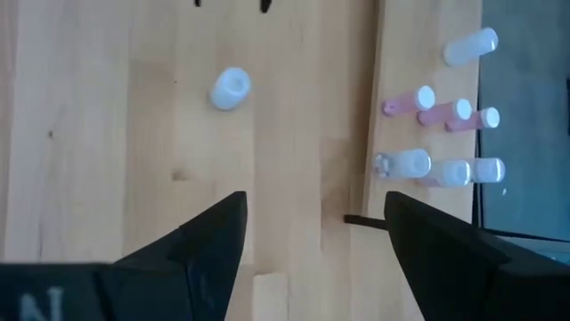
How much is the width of the white ribbed cap at (x=230, y=90)? Give it in centimeters.
The width of the white ribbed cap at (x=230, y=90) is 3.3 cm.
